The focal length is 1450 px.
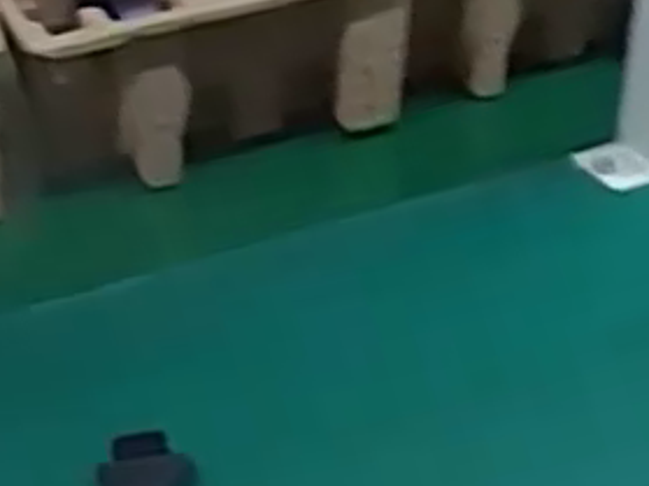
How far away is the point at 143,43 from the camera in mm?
737

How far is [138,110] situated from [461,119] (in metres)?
0.205

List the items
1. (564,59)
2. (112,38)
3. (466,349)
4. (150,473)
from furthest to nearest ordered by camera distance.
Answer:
(564,59), (112,38), (466,349), (150,473)

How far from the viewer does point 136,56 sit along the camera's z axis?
0.738 metres

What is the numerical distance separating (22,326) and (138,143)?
0.152m

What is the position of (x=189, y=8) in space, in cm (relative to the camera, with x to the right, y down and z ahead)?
(-7.0, -12.2, 75.2)

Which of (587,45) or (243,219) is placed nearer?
(243,219)

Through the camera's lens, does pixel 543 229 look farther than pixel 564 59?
No

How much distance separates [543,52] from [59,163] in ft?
1.077

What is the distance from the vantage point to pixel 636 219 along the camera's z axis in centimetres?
76.2

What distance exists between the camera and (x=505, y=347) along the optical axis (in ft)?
2.182

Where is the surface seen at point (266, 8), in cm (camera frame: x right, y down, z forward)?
(-3.1, -12.6, 77.1)

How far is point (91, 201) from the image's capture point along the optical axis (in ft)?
2.634

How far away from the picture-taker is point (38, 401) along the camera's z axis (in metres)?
0.636

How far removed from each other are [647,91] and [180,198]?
27.4cm

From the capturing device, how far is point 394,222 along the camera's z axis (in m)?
0.770

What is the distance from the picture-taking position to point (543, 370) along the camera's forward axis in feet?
2.138

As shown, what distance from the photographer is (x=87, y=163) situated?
31.71 inches

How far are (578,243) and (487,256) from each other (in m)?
0.048

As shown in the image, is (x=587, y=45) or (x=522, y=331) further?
(x=587, y=45)

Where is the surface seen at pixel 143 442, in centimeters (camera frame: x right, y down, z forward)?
(-7.5, 8.3, 60.6)

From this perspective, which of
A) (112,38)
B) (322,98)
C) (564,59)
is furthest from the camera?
(564,59)

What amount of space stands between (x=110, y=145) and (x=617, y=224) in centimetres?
27.6
